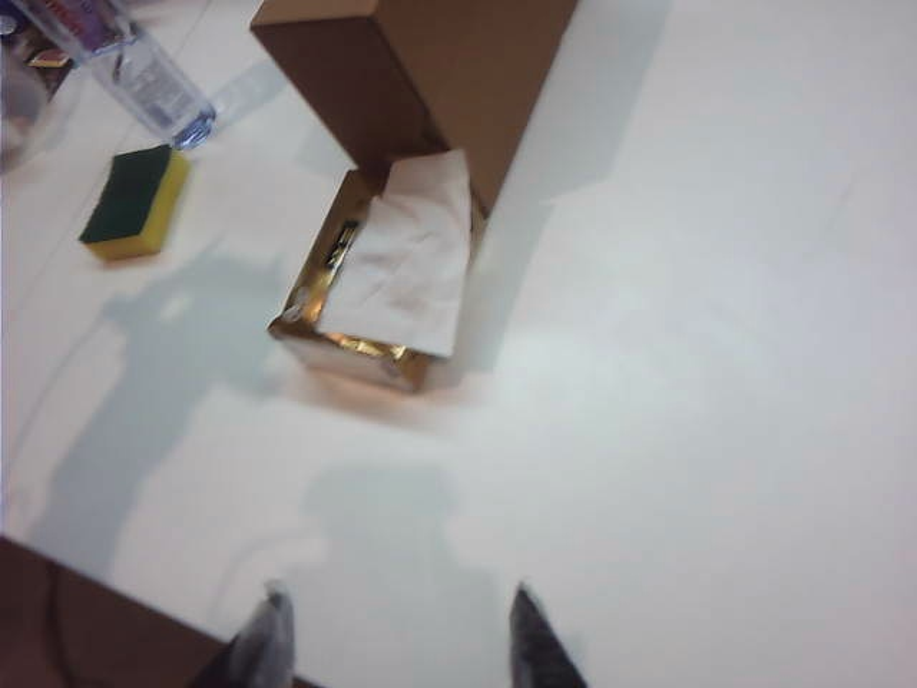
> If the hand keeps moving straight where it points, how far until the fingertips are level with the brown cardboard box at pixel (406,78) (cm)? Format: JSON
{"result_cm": 33.3}
